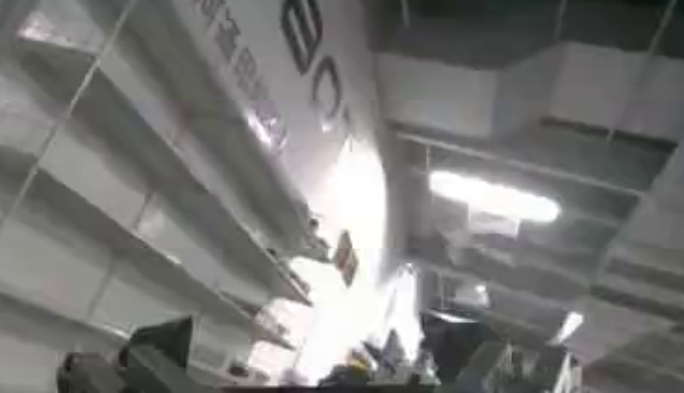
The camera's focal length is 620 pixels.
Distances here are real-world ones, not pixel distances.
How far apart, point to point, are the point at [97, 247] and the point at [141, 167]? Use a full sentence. The distance separating the point at [97, 247] and the point at [141, 167] is roughly 0.37 m.
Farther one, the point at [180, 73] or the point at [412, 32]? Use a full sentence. Looking at the point at [180, 73] and the point at [412, 32], the one further back is the point at [412, 32].
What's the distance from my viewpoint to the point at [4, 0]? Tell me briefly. The depth at the point at [4, 0] is 1.68 m.
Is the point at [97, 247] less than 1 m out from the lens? Nope
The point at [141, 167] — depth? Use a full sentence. In this image, the depth of the point at [141, 167] is roughly 2.46 m.
